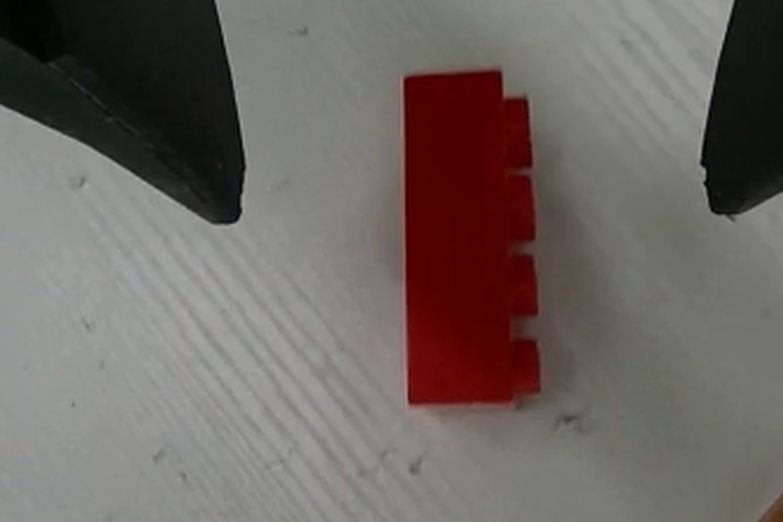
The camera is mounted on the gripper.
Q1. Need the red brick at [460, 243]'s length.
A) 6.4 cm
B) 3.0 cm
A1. A) 6.4 cm

